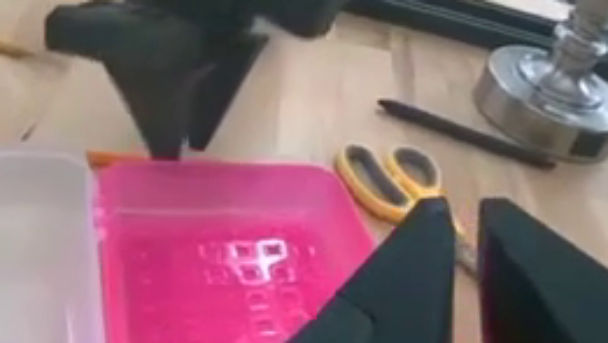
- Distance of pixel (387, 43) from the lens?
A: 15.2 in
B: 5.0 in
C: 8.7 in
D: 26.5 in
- D
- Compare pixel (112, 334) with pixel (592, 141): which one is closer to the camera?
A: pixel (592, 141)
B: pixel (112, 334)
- B
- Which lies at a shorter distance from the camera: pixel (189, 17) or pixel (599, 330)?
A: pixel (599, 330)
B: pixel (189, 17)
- A
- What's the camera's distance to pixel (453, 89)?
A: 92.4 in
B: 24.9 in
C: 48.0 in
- B
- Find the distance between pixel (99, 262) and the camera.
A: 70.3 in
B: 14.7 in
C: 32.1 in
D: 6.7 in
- B
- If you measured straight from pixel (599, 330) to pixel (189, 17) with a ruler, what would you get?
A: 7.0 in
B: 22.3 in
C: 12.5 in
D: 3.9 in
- C
